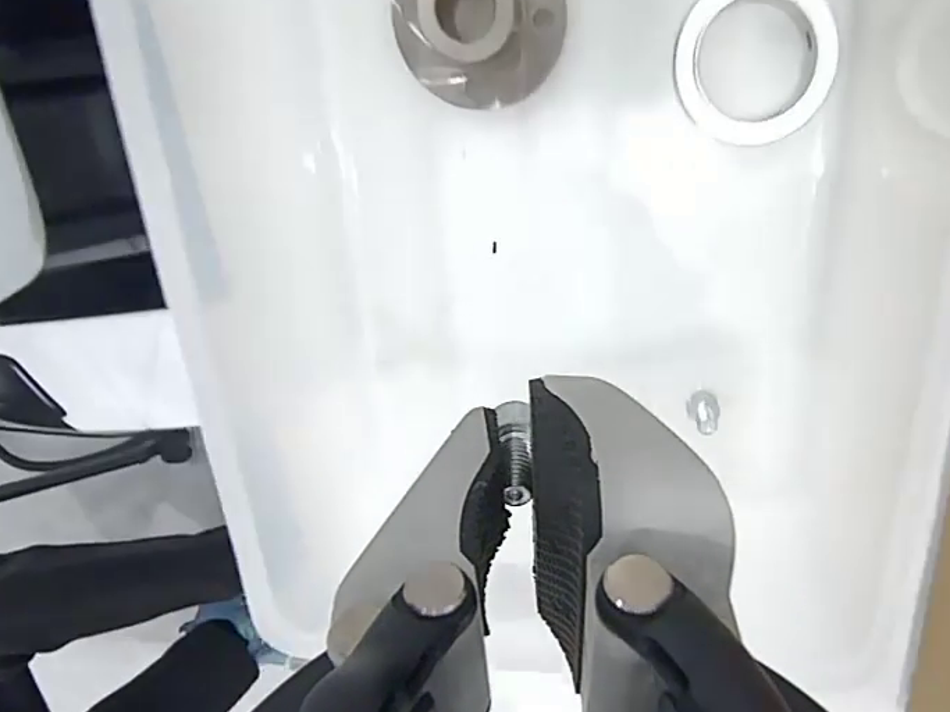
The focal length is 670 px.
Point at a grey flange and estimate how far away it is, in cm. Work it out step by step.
Location: (479, 13)
Endpoints: (392, 10), (565, 10)
Span in the image = 565 - 392 = 173 px
True span ~ 5.4 cm
Distance = focal length * true span / span in the image = 670 * 5.4 / 173 = 20.9 cm
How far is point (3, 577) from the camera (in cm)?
77.5
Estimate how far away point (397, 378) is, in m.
0.278
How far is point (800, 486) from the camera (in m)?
0.276
